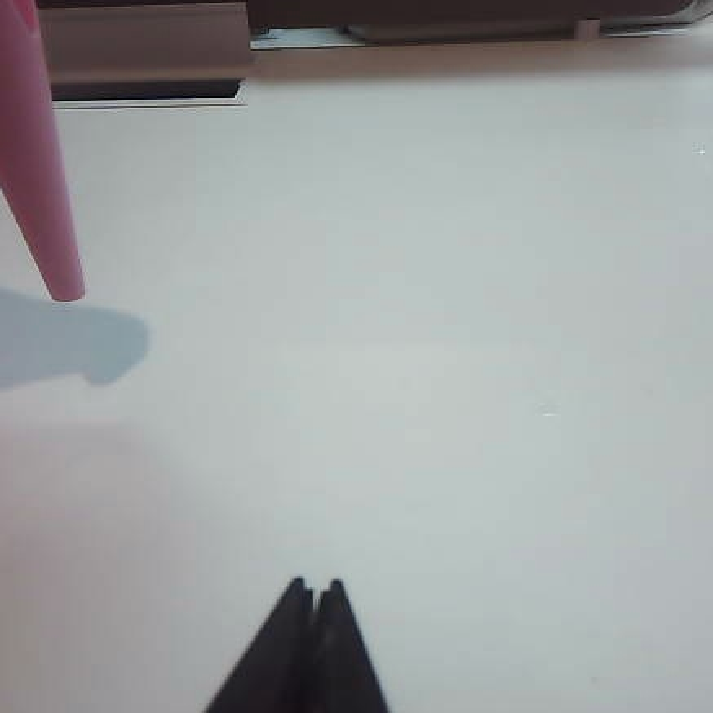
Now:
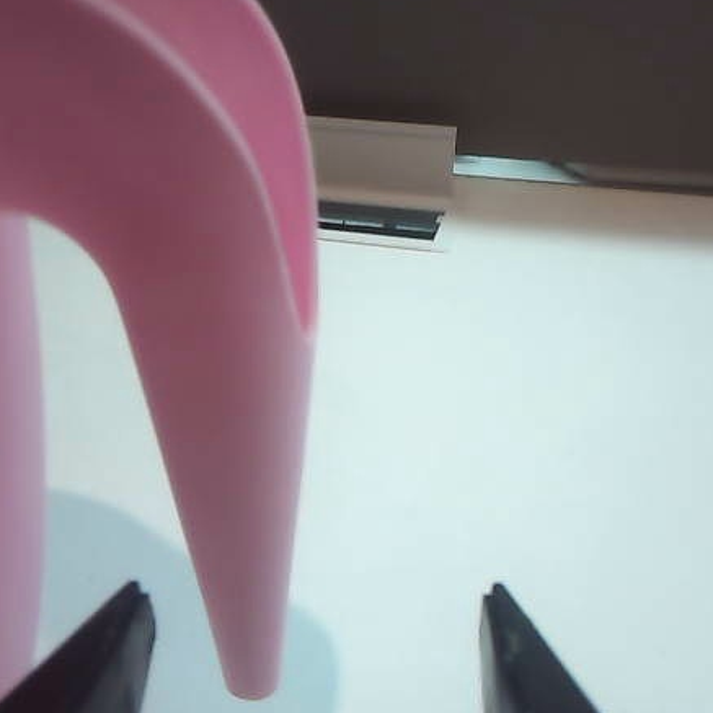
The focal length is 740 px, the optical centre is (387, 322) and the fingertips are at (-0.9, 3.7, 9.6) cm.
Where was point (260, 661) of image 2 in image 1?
[61, 265]
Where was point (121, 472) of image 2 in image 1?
out of view
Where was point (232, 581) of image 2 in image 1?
[26, 183]
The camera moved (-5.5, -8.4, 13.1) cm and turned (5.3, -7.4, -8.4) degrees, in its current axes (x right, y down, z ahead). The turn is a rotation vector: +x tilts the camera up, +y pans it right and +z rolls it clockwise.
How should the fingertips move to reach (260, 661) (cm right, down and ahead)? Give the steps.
Match in image 1: (61, 265)
Lens distortion: small
Without the rotation = (61, 265) rotated by (-5.3, 7.4, 8.4) degrees = (177, 297)
Shift in y = 297 − 661 = -364 px
Pixels from centre = 297 − 322 = -25 px
Depth = (focal length × move down − pixels from centre × move ahead) ÷ shift = (740 × (-8.4) − (-25) × 13.1) ÷ (-364) = (-6216 − (-327.5)) ÷ (-364) = -5888.5 ÷ (-364) = 16.2 cm
Right of the camera = (x − centre x) × depth ÷ focal length = (260 − 387) × 16.2 ÷ 740 = -2.8 cm
Down from the camera = (y − centre y) × depth ÷ focal length = (661 − 322) × 16.2 ÷ 740 = 7.4 cm
From the fingertips = (right, down, depth) − fingertips = (-2.8, 7.4, 16.2) − (-0.9, 3.7, 9.6) = (-1.9, 3.7, 6.6) cm
Between the fingers? no
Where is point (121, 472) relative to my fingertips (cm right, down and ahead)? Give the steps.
Match in image 1: out of view, so can't triangulate
Depth ≈ 31.3 cm
Right of the camera = (x − centre x) × depth ÷ focal length = (121 − 387) × 31.3 ÷ 740 = -11.3 cm
Down from the camera = (y − centre y) × depth ÷ focal length = (472 − 322) × 31.3 ÷ 740 = 6.3 cm
From the fingertips = (right, down, depth) − fingertips = (-11.3, 6.3, 31.3) − (-0.9, 3.7, 9.6) = (-10.4, 2.6, 21.7) cm
Between the fingers? no
